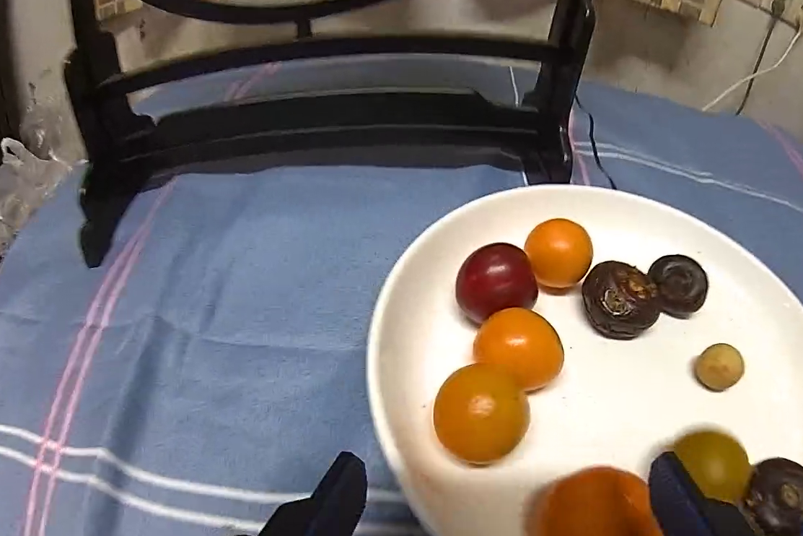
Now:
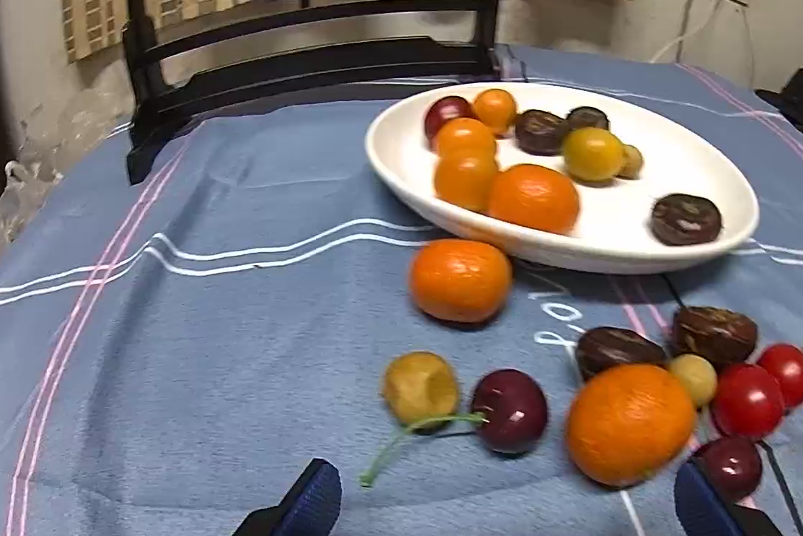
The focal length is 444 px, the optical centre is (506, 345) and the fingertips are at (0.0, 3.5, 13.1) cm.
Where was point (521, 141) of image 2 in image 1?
[591, 317]
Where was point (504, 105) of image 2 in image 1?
[574, 250]
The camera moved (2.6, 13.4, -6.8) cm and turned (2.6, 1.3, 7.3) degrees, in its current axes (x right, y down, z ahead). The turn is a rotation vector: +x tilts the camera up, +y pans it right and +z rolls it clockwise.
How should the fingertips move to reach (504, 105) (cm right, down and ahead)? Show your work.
Match in image 1: (574, 250)
Lens distortion: too large to triangulate
Depth: about 29.1 cm
Right of the camera: about -0.1 cm
Down from the camera: about -17.6 cm
From the fingertips = (right, down, depth) - fingertips = (-0.1, -17.6, 29.1) - (0.0, 3.5, 13.1) = (-0.1, -21.1, 16.0) cm
If I closed now, would that point be between the fingertips? no
